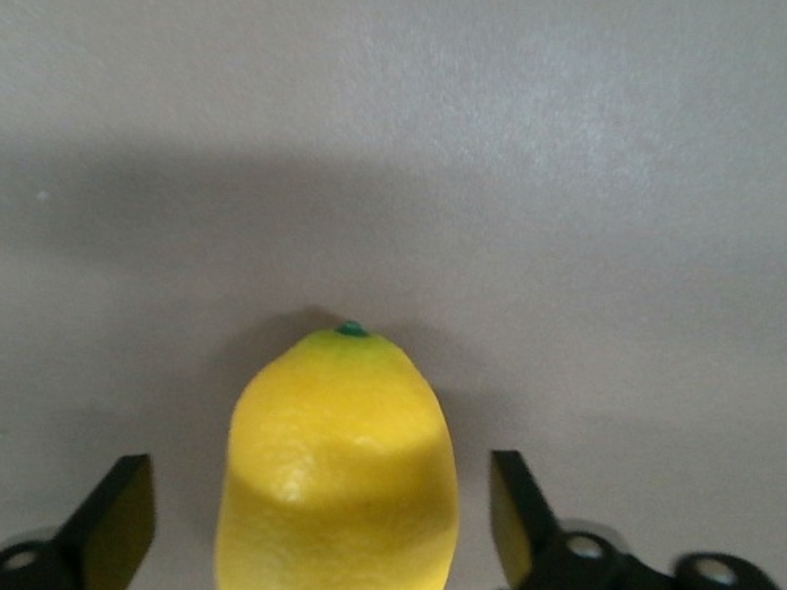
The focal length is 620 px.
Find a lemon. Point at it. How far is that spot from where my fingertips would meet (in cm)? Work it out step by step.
Where the fingertips would meet: at (321, 467), depth ≈ 16.4 cm
Lemon: at (338, 519), depth ≈ 13.5 cm
Forward = object depth − fingertip depth = 13.5 − 16.4 = -2.9 cm
Right of the fingertips ≈ 0.6 cm
Down from the fingertips ≈ 0.1 cm
Total distance = √(forward² + right² + down²) = √((-2.9)² + 0.6² + 0.1²) = 3.0 cm
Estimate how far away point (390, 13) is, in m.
0.177
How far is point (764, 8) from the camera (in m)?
0.176
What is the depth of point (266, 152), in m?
0.184
